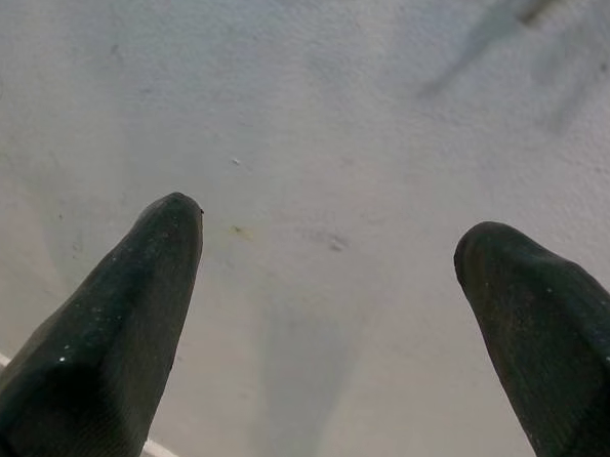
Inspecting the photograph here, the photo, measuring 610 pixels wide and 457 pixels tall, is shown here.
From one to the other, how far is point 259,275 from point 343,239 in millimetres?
87

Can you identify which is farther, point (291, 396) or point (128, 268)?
point (291, 396)

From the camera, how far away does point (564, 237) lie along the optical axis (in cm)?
21.8

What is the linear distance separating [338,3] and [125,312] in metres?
0.19

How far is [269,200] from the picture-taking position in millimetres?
283

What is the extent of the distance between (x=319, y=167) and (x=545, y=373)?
19.5 centimetres

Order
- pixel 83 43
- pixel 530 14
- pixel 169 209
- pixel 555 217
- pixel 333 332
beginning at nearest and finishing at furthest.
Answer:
pixel 169 209 < pixel 530 14 < pixel 555 217 < pixel 83 43 < pixel 333 332

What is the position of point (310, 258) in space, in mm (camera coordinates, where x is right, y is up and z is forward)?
(4, -22, 299)

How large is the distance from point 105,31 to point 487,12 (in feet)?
0.73

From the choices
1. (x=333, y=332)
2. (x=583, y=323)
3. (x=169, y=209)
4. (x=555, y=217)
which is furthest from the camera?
(x=333, y=332)

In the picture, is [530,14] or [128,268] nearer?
[128,268]

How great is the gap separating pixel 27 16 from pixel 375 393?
0.39 metres

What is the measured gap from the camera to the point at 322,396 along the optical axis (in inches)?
15.25

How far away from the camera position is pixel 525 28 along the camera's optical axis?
175mm

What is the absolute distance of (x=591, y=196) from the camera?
20.2 cm

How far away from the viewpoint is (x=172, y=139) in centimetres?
28.4

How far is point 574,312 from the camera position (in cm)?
6.5

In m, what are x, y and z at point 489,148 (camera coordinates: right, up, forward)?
(0.094, 0.041, 0.208)

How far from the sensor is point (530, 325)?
0.07 m

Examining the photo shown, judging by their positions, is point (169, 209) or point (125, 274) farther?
point (169, 209)

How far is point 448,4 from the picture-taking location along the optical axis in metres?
0.18

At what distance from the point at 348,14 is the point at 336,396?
31.3 cm

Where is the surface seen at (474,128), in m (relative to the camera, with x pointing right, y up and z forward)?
(0.085, 0.050, 0.206)
